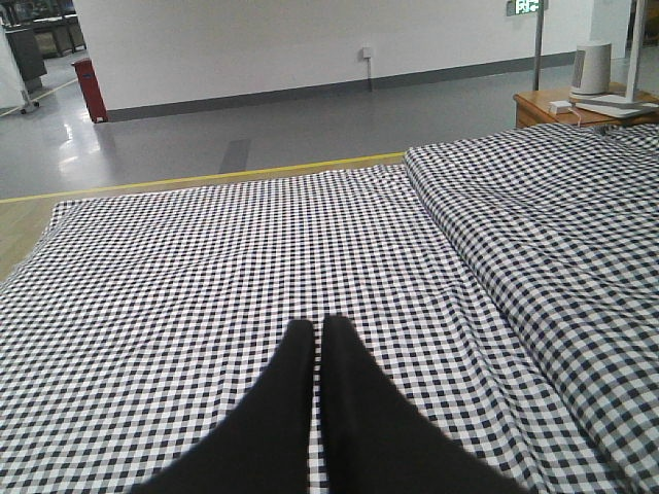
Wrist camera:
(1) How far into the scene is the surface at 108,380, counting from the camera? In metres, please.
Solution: 0.806 metres
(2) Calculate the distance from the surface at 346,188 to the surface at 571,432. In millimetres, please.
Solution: 876 millimetres
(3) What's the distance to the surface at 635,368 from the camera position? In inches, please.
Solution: 23.0 inches
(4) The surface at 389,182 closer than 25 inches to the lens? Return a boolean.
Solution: false
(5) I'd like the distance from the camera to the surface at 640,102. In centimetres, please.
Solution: 169.5 centimetres
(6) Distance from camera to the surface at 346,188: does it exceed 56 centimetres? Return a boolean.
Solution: true
